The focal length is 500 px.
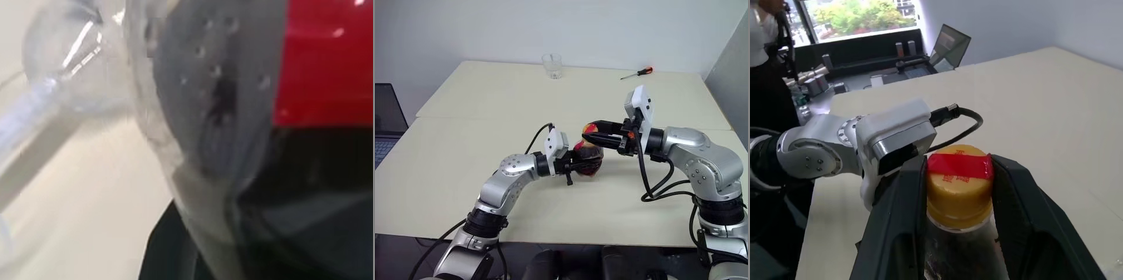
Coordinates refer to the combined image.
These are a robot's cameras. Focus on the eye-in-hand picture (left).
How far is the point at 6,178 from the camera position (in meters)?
0.265

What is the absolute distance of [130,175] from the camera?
0.259 meters

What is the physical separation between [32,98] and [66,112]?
0.049m

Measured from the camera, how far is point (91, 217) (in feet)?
0.792

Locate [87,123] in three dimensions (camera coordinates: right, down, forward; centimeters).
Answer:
(-5.5, -1.0, 29.1)

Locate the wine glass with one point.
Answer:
[12,135]

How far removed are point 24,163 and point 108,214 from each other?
0.197ft

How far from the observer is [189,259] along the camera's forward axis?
72 millimetres

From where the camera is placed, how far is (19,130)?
0.240 m

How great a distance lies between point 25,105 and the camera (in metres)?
0.247

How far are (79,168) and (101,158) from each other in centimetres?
1.2

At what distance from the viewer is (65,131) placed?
0.945 ft

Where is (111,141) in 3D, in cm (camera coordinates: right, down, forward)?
(-4.0, 0.0, 27.9)

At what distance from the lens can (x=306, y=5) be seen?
0.072 m
